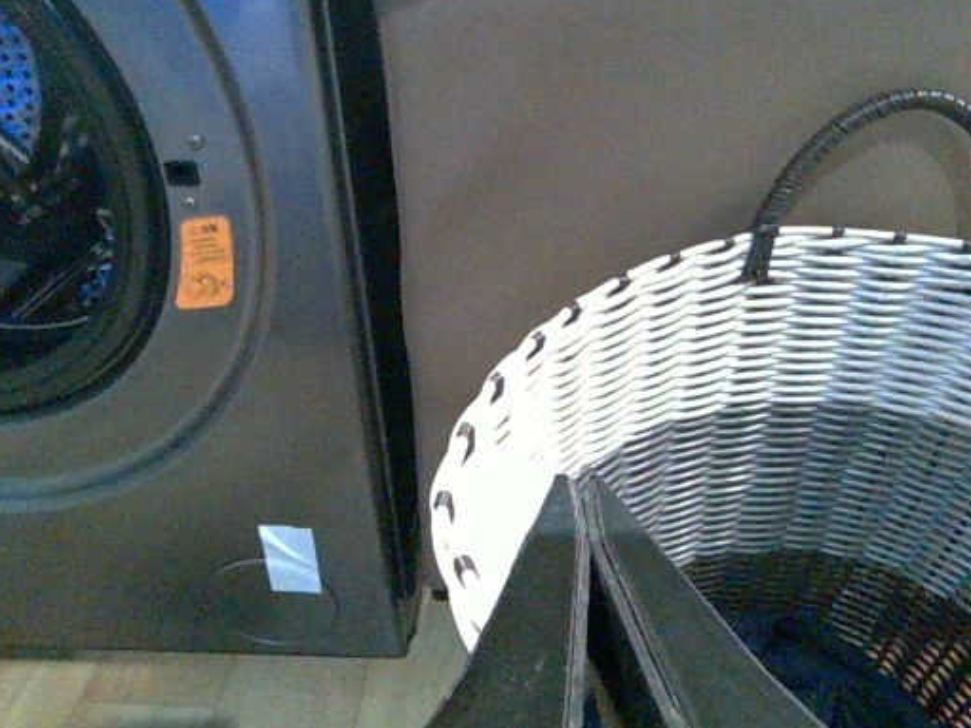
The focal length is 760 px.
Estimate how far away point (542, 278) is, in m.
0.47
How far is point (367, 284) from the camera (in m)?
0.47
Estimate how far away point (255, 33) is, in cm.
37.8
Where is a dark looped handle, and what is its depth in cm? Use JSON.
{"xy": [935, 101], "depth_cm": 37.7}
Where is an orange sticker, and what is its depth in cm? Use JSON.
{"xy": [208, 257], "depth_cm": 45.2}
